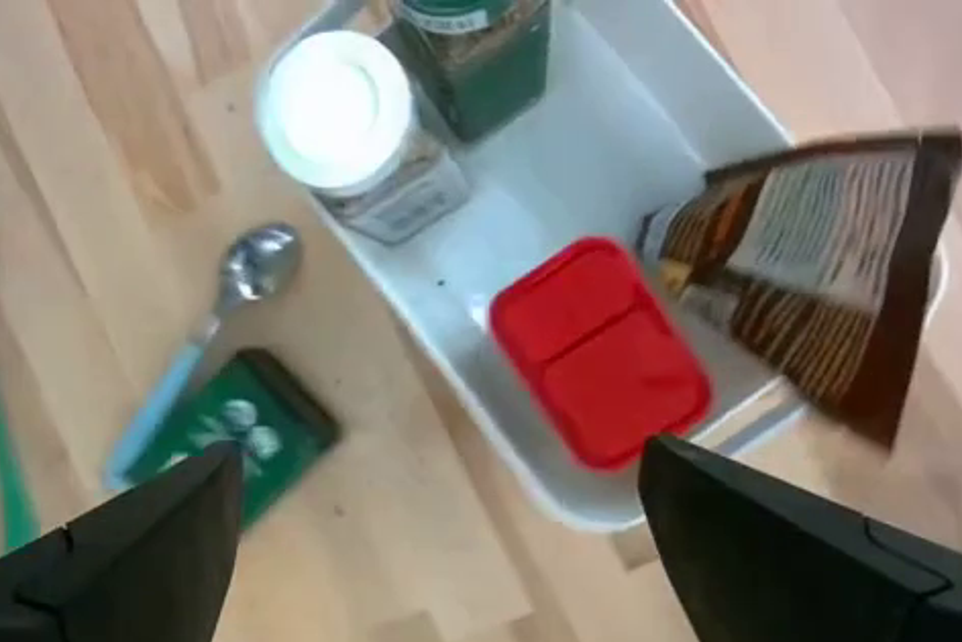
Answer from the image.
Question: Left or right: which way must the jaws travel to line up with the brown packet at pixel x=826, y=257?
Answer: Right.

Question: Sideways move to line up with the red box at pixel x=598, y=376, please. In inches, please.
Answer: Right: 2.0in.

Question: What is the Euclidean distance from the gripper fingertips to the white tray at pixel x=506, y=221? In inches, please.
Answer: 7.7in.

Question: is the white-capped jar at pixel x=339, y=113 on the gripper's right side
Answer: No.

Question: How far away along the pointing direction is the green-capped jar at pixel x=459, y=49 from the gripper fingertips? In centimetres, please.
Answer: 12.1cm.

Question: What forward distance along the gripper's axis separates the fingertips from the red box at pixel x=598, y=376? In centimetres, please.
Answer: 8.9cm.

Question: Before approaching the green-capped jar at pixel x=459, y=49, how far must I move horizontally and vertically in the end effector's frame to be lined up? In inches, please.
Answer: Right: 0.3in and up: 2.9in.

